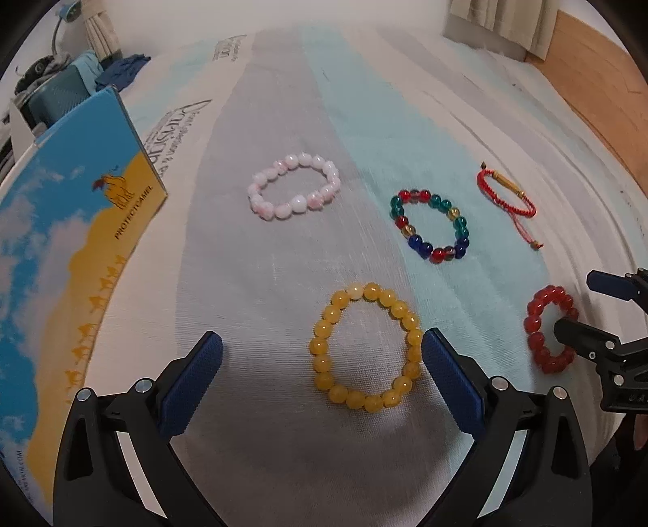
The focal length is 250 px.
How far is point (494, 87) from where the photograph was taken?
444 millimetres

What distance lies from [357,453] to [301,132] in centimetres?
28.0

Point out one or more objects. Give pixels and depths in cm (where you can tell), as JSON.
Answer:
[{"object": "cloth", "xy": [365, 134], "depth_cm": 24.0}, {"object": "yellow bead bracelet", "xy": [365, 348]}, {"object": "box", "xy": [73, 227]}]

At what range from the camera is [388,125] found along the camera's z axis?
25.4cm

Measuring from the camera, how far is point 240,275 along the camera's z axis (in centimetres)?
15.2

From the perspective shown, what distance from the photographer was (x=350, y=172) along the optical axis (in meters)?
0.20

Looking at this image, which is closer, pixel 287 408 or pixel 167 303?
pixel 287 408

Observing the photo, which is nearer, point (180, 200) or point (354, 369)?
point (354, 369)

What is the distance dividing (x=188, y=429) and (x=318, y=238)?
0.15 metres

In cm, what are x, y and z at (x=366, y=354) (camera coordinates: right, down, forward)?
(2.5, 4.8, 12.9)

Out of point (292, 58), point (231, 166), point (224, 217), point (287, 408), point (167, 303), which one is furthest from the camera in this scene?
point (292, 58)

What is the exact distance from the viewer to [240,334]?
0.13 metres

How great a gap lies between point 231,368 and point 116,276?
12.1cm

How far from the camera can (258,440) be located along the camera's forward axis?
104mm

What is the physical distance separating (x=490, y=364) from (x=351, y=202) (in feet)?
0.50

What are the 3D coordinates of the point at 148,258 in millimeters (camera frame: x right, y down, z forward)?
(-132, -6, 157)

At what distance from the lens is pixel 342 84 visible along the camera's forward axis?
33.2 centimetres

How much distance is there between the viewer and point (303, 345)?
131 mm
